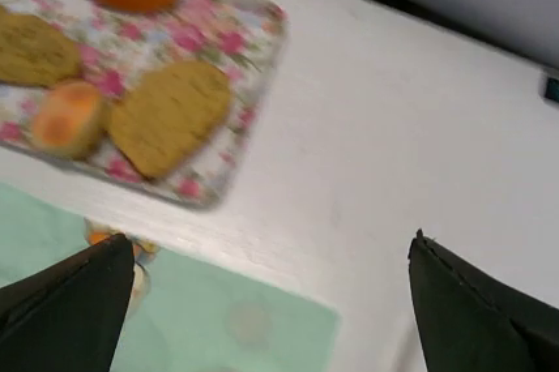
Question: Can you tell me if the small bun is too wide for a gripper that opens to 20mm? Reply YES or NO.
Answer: YES.

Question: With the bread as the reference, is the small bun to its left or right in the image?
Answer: Left.

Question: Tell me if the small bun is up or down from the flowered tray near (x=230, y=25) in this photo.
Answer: Down.

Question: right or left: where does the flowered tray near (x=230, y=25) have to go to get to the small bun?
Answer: Left.

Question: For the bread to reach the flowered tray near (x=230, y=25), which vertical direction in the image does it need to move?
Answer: Up.

